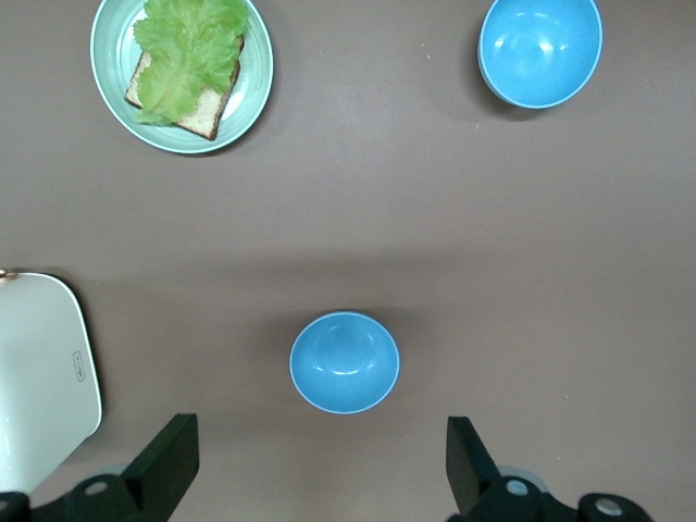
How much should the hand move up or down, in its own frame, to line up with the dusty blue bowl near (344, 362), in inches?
Down: 4.0in.
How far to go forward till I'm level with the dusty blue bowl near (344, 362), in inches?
Roughly 15.3in.
